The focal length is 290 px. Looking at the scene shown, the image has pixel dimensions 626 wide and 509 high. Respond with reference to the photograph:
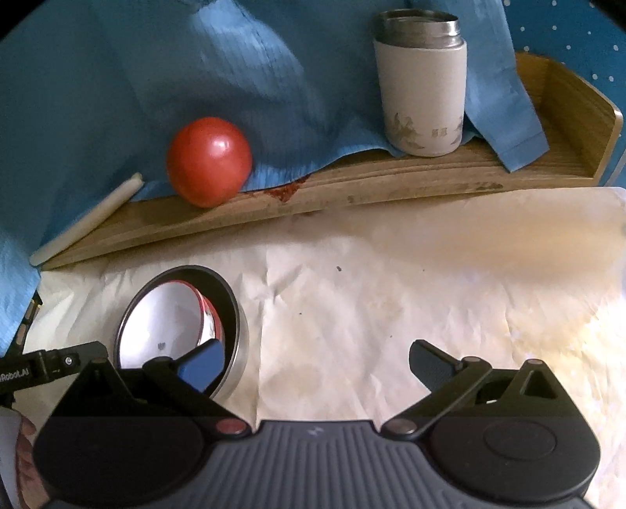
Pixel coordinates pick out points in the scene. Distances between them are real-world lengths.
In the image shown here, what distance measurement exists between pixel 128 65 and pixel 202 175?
12.0 centimetres

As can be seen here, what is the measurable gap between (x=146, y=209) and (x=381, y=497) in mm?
303

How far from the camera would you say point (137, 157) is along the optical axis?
0.245 metres

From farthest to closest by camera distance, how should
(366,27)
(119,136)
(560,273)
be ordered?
(119,136)
(560,273)
(366,27)

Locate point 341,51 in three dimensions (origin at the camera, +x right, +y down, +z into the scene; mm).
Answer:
(19, -173, 179)

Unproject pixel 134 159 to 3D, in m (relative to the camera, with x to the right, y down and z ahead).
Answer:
(-0.195, -0.119, 0.247)

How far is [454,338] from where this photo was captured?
0.193m

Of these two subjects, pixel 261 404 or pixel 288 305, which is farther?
pixel 288 305

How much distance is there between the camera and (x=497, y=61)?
15.4 cm

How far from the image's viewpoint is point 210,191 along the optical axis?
0.659 ft

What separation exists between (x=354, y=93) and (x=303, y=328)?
19.9cm

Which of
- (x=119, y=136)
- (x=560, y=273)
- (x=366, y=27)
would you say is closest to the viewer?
(x=366, y=27)

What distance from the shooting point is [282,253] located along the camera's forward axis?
0.262 meters

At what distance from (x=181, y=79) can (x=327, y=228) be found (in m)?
0.180

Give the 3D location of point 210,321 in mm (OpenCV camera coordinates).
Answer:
(-73, 34, 187)

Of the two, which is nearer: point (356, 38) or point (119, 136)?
point (356, 38)

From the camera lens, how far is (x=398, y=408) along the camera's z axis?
0.177 metres

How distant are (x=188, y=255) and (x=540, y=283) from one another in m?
0.338

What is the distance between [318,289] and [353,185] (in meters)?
0.090

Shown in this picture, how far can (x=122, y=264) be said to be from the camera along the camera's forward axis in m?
0.310

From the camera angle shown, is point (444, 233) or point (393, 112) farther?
point (444, 233)

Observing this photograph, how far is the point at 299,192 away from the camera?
213mm

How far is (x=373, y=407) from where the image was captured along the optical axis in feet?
0.598
